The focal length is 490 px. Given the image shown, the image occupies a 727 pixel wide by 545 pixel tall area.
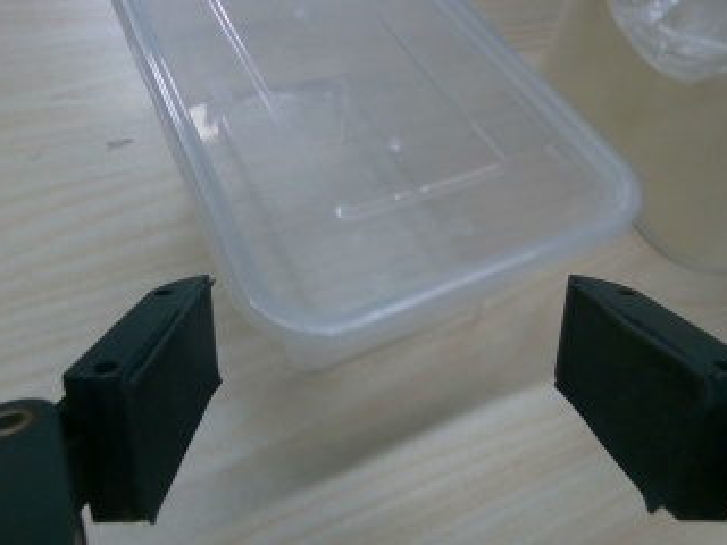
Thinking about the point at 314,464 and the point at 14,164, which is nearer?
the point at 314,464

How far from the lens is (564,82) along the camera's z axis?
23.6 cm

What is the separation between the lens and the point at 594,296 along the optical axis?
0.09 metres

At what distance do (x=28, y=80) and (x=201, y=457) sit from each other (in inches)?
7.50

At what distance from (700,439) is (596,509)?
106mm

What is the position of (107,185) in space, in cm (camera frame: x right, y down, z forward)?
(-10.2, -3.5, 19.2)

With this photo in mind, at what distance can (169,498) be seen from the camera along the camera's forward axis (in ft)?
0.45

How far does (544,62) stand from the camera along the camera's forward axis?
249 mm

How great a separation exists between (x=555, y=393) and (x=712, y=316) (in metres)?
0.08

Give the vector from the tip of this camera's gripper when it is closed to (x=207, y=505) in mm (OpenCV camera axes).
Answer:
(-51, 60, 25)

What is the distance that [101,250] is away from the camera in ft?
0.58

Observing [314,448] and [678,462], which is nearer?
[678,462]

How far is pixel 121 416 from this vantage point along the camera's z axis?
6.4 centimetres

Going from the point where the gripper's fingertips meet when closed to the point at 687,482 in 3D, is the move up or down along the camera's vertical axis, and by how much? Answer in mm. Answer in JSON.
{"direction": "down", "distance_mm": 23}

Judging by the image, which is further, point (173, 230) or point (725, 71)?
point (173, 230)

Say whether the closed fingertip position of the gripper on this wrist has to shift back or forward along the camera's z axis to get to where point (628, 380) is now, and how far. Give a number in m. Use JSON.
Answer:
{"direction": "back", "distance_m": 0.032}

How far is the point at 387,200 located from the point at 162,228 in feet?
0.29

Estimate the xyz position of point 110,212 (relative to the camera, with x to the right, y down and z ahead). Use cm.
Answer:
(-9.8, -2.3, 18.6)

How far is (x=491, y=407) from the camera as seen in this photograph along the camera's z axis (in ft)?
0.56

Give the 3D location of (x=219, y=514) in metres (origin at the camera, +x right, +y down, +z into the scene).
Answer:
(-0.041, 0.069, 0.137)

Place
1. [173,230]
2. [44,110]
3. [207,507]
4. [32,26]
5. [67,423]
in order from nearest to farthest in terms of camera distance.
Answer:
1. [67,423]
2. [207,507]
3. [173,230]
4. [44,110]
5. [32,26]

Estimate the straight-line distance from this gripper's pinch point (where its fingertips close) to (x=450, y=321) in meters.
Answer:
0.08

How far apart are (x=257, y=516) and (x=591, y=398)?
3.87 inches

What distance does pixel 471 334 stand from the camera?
18.3 cm

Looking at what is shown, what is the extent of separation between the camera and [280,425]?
0.504 ft

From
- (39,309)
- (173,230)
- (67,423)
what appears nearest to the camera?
(67,423)

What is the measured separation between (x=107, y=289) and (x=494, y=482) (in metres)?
0.14
